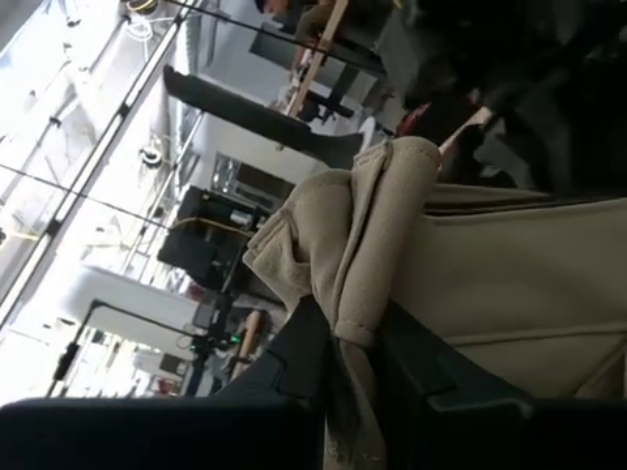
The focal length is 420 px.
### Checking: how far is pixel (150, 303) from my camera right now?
3345 millimetres

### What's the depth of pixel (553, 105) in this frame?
193 millimetres

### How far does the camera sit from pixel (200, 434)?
35 millimetres

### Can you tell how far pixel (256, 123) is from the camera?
2152 millimetres

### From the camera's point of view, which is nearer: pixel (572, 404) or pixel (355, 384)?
pixel (572, 404)

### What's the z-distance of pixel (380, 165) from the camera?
98 millimetres

